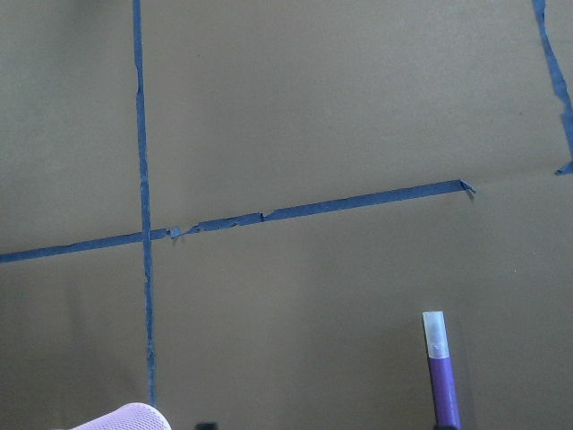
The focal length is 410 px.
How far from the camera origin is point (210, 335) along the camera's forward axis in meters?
0.392

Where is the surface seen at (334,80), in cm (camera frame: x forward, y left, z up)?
(39.9, -4.5, 12.9)

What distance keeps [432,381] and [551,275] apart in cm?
12.4

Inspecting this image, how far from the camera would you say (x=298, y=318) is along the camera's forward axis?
37.2cm

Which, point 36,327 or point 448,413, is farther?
point 36,327

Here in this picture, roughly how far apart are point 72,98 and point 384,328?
1.409 ft

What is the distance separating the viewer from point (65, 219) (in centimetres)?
46.1

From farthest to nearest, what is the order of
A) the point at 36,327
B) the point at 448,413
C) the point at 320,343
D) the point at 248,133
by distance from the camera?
the point at 36,327, the point at 248,133, the point at 320,343, the point at 448,413

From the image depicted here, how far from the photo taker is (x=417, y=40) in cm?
38.3

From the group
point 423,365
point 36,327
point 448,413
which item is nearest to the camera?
point 448,413

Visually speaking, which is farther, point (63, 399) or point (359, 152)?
point (63, 399)

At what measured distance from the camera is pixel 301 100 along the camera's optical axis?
40.5cm

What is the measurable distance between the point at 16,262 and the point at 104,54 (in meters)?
0.261

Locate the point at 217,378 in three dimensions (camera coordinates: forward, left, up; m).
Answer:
(0.383, 0.065, -0.153)

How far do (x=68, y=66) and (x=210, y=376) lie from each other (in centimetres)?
39.6

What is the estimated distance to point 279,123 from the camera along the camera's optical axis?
40.8 cm

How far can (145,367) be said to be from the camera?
405 millimetres

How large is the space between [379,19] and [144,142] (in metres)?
0.271

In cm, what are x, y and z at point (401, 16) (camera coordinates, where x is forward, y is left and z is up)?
(39.1, -10.8, 18.6)

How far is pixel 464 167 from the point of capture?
13.92 inches

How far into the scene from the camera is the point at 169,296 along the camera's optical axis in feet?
1.346

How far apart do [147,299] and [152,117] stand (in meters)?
0.194

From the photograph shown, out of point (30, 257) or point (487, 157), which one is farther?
point (30, 257)
